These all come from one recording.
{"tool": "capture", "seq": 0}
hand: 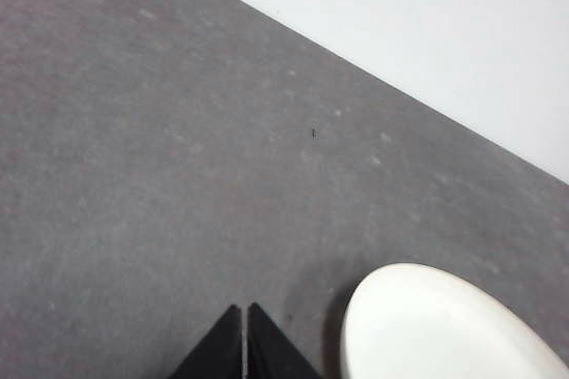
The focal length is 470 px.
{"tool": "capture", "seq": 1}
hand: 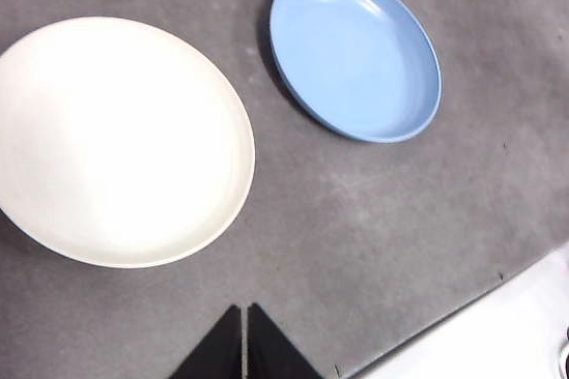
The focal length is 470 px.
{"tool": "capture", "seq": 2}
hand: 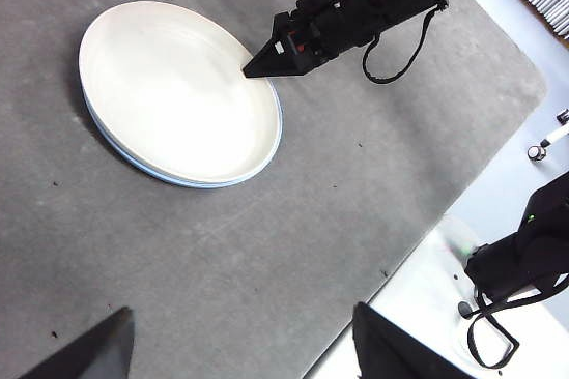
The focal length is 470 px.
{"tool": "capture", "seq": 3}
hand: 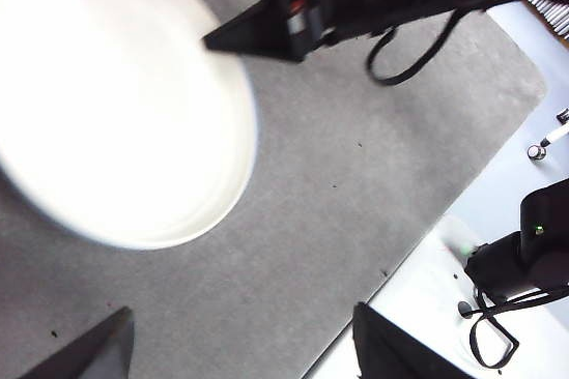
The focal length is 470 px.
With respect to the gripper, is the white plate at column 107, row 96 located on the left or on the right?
Left.
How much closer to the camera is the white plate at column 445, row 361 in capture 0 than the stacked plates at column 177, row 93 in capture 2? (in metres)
0.161 m.
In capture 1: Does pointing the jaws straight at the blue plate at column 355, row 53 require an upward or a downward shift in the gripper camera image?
Up.
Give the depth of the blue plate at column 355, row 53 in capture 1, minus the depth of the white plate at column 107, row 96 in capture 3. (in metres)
0.161 m.
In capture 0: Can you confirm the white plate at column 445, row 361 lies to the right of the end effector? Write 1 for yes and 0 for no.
1
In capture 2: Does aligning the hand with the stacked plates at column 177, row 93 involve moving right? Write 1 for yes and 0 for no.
0
